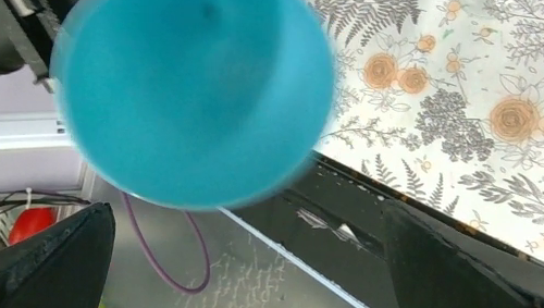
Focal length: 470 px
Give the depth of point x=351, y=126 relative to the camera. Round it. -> It's 55 centimeters away.
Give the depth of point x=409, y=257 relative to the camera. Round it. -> It's 13 centimeters away.
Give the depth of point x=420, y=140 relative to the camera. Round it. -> It's 50 centimeters away.
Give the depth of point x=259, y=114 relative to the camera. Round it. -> It's 16 centimeters away.
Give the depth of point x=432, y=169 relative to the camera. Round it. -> It's 49 centimeters away.
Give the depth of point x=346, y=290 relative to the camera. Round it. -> It's 55 centimeters away.
